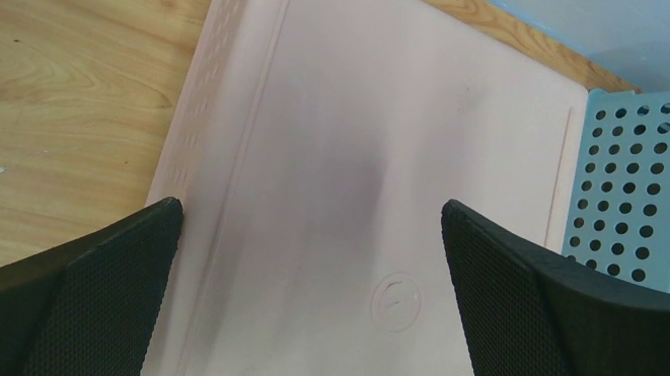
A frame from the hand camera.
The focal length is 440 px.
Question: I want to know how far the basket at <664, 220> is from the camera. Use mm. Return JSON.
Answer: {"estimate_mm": 282}

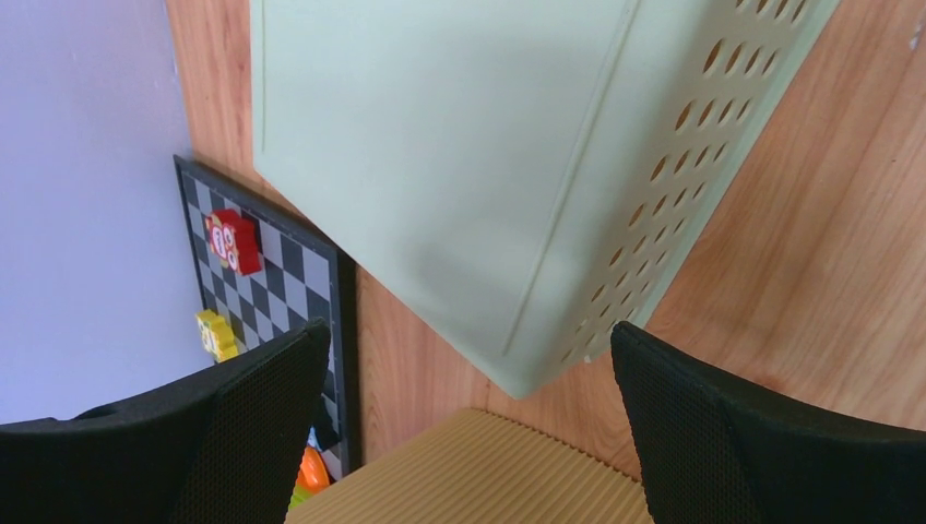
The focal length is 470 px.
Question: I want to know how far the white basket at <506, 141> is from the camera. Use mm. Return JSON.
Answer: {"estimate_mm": 133}

